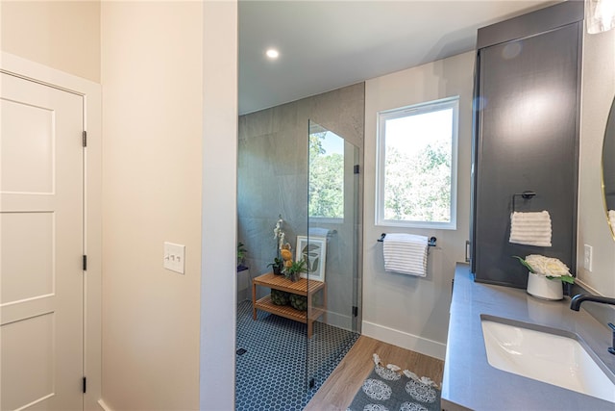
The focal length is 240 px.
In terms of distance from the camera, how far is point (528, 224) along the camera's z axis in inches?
55.1

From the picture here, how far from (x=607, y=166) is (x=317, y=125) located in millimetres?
1678

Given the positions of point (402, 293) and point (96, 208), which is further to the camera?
point (402, 293)

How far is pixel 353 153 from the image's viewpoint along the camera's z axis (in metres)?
2.43

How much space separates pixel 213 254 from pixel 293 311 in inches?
70.2

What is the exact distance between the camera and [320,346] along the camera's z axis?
2.14 meters

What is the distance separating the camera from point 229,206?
3.43 feet

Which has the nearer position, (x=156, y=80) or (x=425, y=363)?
(x=156, y=80)

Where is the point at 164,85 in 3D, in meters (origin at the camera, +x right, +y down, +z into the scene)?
(-0.64, -0.54, 1.07)

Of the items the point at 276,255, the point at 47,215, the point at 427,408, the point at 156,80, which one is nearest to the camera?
the point at 156,80

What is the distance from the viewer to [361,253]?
2482 millimetres

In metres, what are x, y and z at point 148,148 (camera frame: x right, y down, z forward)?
(-0.76, -0.27, 1.15)

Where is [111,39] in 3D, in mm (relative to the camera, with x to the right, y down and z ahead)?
(-1135, -959, 1388)

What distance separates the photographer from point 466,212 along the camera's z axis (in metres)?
1.98

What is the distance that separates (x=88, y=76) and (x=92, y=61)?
10 centimetres

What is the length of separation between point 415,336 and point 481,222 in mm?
1266

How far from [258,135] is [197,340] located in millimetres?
2686

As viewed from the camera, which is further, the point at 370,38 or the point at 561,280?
the point at 370,38

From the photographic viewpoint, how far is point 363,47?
190 centimetres

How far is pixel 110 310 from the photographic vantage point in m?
1.42

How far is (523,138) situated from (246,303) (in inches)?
125

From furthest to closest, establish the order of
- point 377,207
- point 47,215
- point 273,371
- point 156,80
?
point 377,207 → point 273,371 → point 47,215 → point 156,80

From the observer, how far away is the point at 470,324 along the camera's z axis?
3.32ft
